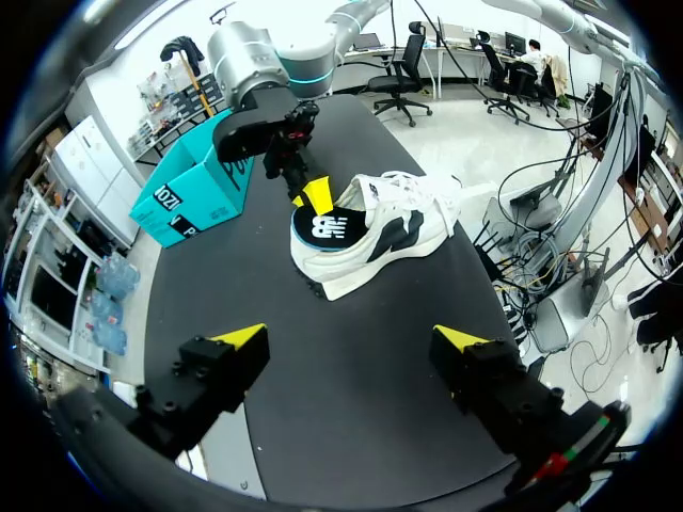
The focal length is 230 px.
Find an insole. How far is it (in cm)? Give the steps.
Location: (335, 229)
Edges: (294, 226), (366, 231)
Span in the image = √((366 − 294)² + (231 − 226)²) = 72 px
Physical span ≈ 8.7 cm
Depth = focal length × physical span / span in the image = 230 × 8.7 / 72 = 27.8 cm
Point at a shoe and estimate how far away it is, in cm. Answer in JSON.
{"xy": [397, 216], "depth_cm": 27.4}
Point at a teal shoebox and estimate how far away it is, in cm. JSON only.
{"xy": [193, 192], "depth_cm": 37.5}
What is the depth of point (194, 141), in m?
0.606
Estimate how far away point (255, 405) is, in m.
0.246
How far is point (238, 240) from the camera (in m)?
0.424
